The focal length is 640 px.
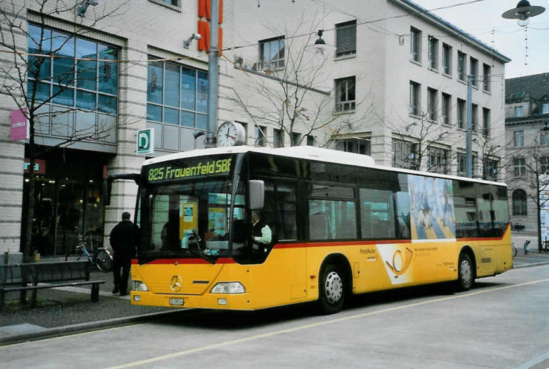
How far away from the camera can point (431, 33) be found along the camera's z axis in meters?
37.5

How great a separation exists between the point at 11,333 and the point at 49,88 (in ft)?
35.0

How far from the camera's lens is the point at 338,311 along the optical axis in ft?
39.1

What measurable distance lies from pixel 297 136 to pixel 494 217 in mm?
13022

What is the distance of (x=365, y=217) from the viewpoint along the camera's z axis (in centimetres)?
1293

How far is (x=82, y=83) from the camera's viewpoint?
19.3 m

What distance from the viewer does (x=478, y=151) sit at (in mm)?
43594

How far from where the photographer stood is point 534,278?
67.0ft

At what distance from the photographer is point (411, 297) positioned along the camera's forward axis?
49.0 ft

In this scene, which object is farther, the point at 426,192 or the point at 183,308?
the point at 426,192

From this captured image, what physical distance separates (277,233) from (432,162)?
28.6 metres

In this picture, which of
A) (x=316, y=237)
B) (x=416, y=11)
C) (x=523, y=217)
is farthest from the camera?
(x=523, y=217)

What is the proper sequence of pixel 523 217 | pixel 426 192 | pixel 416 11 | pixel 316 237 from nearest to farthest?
pixel 316 237, pixel 426 192, pixel 416 11, pixel 523 217

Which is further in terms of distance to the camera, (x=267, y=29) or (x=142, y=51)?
(x=267, y=29)

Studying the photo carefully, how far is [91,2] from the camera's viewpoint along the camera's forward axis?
61.0ft

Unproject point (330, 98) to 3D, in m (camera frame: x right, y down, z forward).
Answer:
(2.94, -4.50, 33.41)

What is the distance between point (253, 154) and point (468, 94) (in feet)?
61.2

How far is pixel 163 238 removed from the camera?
10.6m

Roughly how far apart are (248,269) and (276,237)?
2.96ft

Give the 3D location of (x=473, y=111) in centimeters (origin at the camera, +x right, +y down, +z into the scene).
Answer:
(1359, -499, 4344)

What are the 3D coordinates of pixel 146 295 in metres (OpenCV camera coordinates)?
(-2.15, 1.88, 10.75)

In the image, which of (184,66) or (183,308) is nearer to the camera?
(183,308)

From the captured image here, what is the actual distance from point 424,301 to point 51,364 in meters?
8.84
